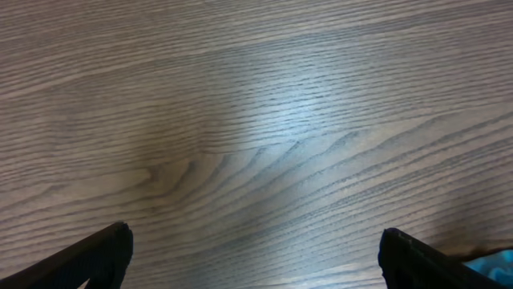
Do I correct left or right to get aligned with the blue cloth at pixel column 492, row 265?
Right.

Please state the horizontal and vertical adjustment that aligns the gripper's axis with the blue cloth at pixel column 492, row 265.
21.3 cm to the right, 12.7 cm down.

